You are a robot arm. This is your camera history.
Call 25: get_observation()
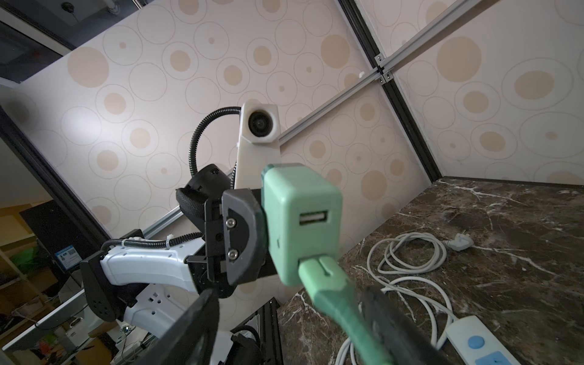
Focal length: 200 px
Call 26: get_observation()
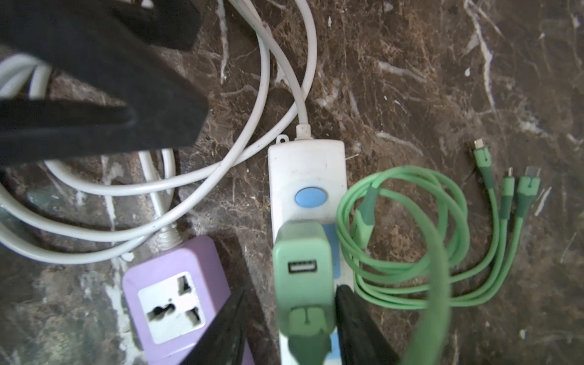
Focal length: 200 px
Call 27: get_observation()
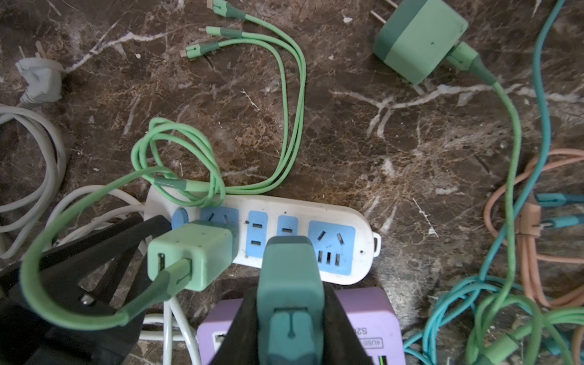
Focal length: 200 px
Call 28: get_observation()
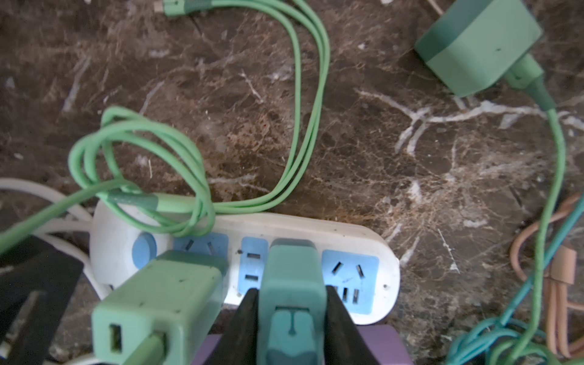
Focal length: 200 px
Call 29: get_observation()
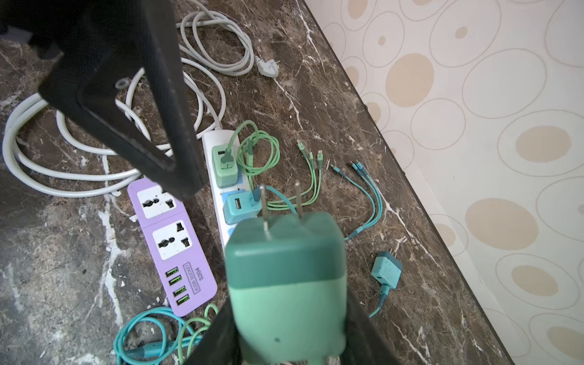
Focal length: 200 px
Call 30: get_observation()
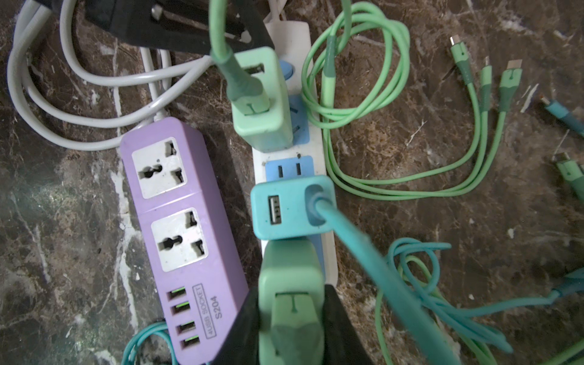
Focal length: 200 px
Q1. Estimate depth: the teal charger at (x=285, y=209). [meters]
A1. 0.095 meters

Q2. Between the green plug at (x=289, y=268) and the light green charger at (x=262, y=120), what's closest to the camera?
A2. the green plug

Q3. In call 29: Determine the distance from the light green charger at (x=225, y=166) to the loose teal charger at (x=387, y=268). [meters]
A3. 0.311 meters

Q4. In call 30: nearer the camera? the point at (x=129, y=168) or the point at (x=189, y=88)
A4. the point at (x=129, y=168)

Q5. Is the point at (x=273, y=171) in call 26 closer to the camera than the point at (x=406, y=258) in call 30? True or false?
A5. true

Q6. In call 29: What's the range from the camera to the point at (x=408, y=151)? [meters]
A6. 0.512 meters

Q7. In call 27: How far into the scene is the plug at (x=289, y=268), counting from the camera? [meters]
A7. 0.084 meters

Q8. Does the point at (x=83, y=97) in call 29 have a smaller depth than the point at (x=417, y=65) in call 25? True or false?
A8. true

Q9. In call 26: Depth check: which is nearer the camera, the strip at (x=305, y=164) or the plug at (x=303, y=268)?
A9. the plug

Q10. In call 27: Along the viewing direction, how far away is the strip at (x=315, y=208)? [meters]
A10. 0.154 meters

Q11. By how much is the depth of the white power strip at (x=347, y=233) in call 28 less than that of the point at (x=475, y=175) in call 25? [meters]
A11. 0.521 meters

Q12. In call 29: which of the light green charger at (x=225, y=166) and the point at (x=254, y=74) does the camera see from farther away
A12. the point at (x=254, y=74)

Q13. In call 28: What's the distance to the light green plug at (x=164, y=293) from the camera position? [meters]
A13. 0.087 meters

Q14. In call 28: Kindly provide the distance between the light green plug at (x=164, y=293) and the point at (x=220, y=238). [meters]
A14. 0.040 meters

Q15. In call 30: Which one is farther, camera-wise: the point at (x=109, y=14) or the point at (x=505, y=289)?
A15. the point at (x=505, y=289)

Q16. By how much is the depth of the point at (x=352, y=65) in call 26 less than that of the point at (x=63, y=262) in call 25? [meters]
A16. 0.540 meters

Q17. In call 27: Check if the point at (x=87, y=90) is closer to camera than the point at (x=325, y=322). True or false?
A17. false

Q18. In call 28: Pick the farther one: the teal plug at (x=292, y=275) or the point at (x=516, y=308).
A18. the point at (x=516, y=308)

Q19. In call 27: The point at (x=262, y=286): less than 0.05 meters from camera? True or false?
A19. false

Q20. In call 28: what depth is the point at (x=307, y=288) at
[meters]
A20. 0.075 meters

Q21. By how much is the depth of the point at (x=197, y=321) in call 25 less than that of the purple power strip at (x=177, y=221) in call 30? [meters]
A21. 0.071 meters

